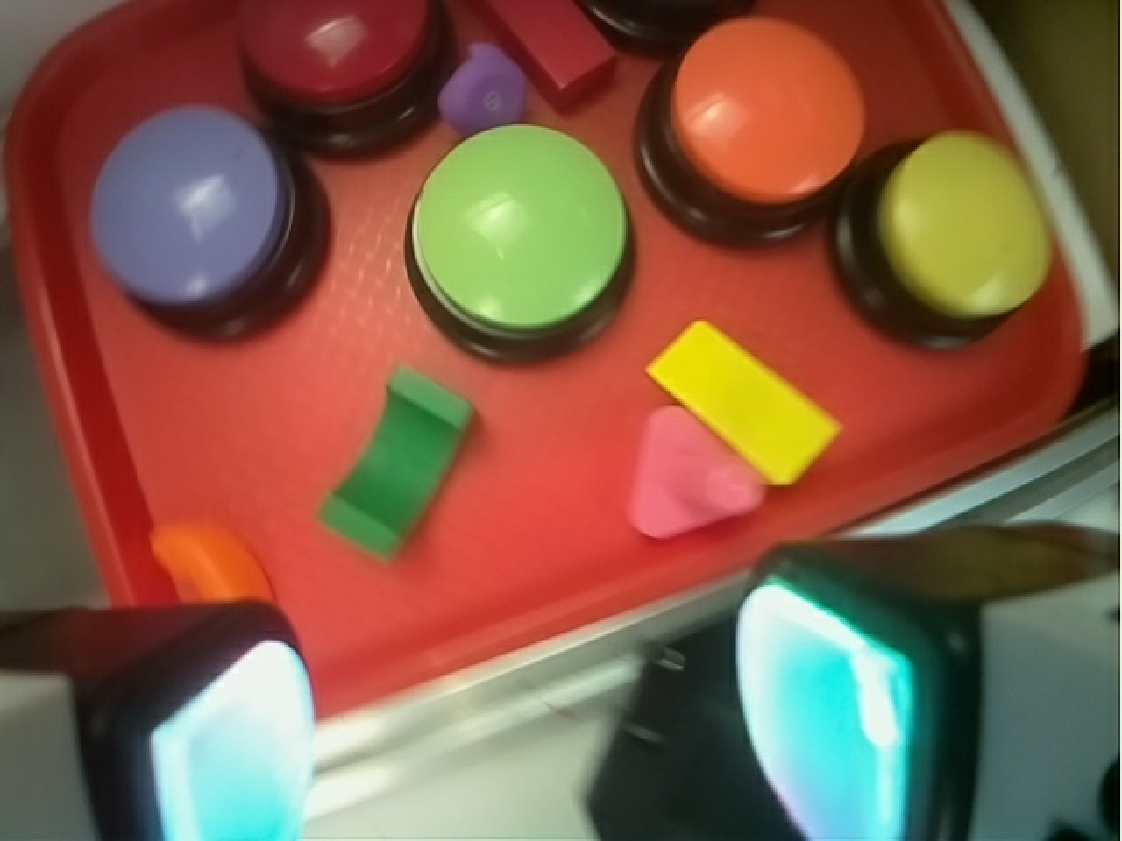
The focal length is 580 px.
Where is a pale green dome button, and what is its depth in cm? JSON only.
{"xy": [519, 232], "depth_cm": 21.1}
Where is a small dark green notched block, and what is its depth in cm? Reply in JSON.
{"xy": [398, 461], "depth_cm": 22.4}
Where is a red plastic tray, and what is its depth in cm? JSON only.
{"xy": [526, 508], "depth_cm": 23.4}
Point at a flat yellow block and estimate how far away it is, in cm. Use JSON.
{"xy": [742, 402], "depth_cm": 22.1}
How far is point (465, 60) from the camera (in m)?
0.245
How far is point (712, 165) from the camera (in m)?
0.216
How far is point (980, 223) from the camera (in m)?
0.218
